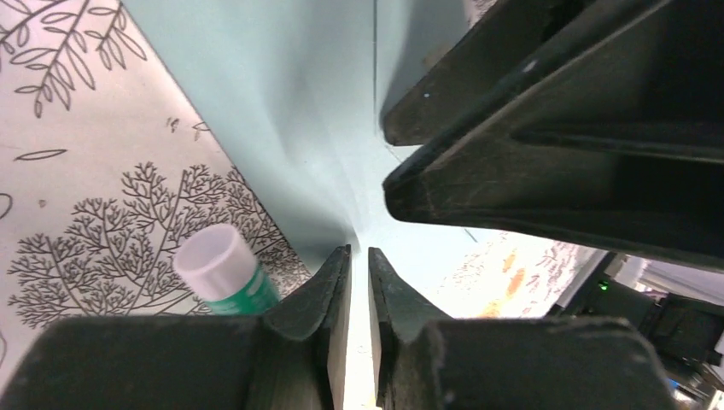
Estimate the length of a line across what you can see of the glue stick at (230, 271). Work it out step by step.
Physical size ≈ 1.8 cm
Edges: (197, 294), (254, 255)
Size in the image = sqrt((254 - 197)^2 + (294 - 255)^2) = 69 px
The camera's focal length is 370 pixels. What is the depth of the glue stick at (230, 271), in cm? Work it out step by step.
Distance from the camera = focal length * physical size / size in the image = 370 * 1.8 / 69 = 9.7 cm
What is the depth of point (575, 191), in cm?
8.6
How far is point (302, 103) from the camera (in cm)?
11.8
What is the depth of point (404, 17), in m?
0.131
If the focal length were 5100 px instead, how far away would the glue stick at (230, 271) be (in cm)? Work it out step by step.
Distance from the camera = focal length * physical size / size in the image = 5100 * 1.8 / 69 = 133.0 cm
